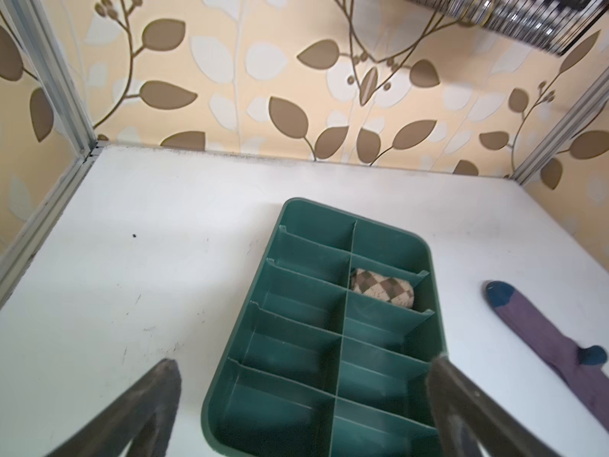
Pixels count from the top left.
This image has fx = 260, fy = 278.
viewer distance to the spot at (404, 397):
32.9 centimeters
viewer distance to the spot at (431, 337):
31.9 centimeters
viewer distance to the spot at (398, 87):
57.8 centimeters
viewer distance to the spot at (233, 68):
50.5 centimeters
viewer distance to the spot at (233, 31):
46.4 centimeters
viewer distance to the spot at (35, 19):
40.6 centimeters
